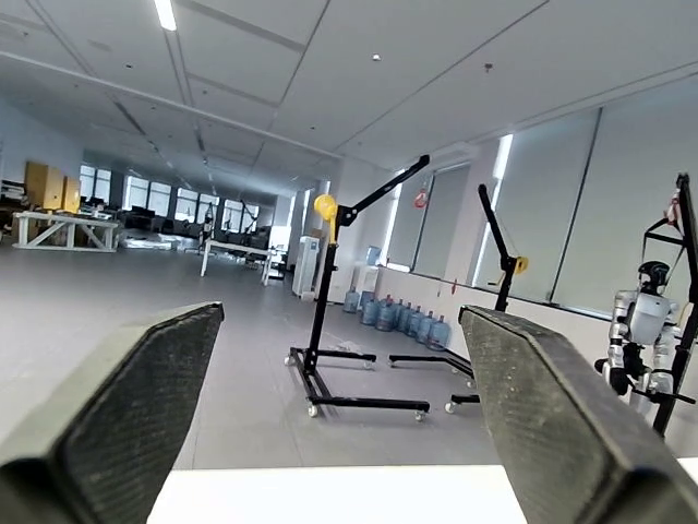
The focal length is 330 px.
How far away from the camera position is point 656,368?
1642 millimetres

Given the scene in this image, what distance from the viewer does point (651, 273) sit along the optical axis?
1.585 meters

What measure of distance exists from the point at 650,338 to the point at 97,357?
2149 mm

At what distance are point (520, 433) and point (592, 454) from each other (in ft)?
0.046

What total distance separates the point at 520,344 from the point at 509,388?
0.040ft

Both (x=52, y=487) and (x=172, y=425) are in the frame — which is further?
(x=172, y=425)

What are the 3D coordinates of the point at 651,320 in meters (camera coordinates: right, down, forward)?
(1.439, 0.164, 1.573)

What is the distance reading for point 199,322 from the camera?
3.34 inches

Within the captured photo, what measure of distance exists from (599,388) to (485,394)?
2.9 centimetres

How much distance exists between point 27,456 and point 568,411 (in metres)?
0.083

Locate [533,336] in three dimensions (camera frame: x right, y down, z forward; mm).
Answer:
(37, 10, 67)

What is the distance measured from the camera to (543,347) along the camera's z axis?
0.065 m

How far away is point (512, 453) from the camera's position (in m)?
0.076

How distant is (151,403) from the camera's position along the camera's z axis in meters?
0.067

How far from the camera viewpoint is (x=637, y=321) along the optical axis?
1.586 m

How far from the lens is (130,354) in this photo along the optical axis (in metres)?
0.061

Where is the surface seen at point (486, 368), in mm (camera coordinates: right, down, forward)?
(35, 21, 84)

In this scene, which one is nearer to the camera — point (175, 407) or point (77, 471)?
point (77, 471)

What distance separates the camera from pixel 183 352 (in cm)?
7.8
